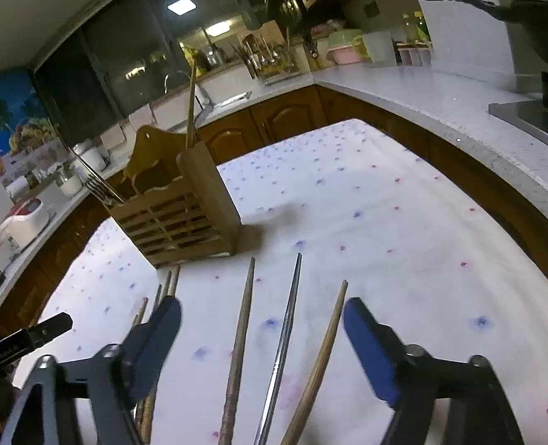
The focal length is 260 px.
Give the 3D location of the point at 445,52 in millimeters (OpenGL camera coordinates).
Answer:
(500, 493, -484)

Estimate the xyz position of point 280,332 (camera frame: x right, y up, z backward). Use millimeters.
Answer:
(6, -91, -198)

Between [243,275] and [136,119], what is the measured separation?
1845 millimetres

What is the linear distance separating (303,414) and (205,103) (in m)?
1.713

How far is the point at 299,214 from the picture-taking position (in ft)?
1.049

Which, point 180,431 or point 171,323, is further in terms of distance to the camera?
point 180,431

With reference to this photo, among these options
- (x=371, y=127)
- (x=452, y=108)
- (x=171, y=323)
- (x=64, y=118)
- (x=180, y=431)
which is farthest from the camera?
(x=64, y=118)

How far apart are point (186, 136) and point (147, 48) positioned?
1913 millimetres

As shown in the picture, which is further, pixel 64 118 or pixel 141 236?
pixel 64 118

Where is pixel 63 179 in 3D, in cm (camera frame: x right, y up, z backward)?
(-138.9, 30.4, -124.4)

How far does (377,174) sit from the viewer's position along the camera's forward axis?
0.324 metres

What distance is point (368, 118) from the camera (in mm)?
619

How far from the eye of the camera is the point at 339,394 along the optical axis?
0.138 metres

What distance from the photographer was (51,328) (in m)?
0.144

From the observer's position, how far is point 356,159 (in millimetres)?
378

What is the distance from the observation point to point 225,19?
1389mm

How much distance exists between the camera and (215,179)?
300 millimetres

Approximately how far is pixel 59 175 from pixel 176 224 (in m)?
1.657

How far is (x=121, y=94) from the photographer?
1616 millimetres

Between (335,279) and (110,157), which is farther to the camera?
(110,157)

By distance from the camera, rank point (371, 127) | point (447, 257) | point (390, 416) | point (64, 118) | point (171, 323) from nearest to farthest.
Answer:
point (171, 323)
point (390, 416)
point (447, 257)
point (371, 127)
point (64, 118)

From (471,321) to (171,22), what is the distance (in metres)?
2.188

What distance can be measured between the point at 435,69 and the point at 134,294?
95.7 centimetres
